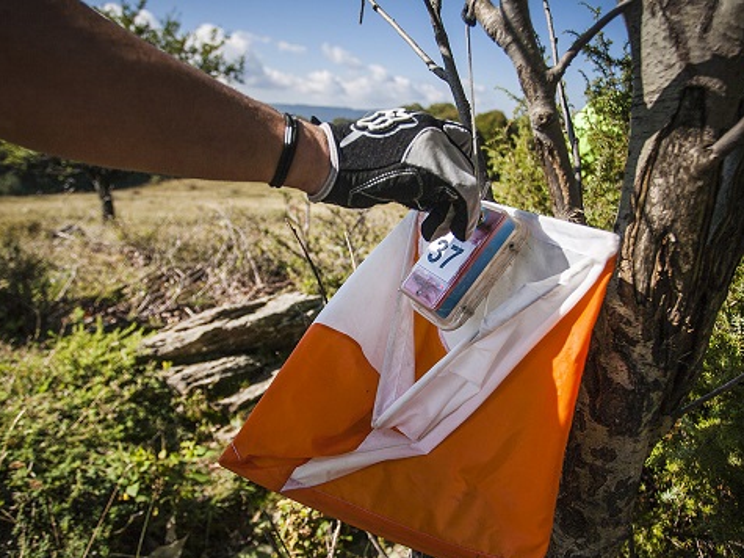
please estimate depth for point <480, 463>
In centimetres, please.
47.0 cm.
Looking at this photo, what's the depth of point <732, 96>? In centimetres, please.
36.9 cm.
How far is the rock at <235, 329> from me, looking through this camera? In centimetres, please.
163.1 cm.
What is the distance between the camera and the orange fabric at <444, 483>? In centimetres, please.
48.8 cm.
How far does the camera sit from the black wristband? In centimetres, please.
46.2 cm.
Let me check the distance from the black wristband at <287, 151> to point <545, 118>. In centimetres, please.
21.6 cm.
How far from the camera would you say the black glove is? In centimetres, please.
47.8 cm.
Looking at this photo, is point <664, 27> farther from the camera than point <545, 118>?
No.
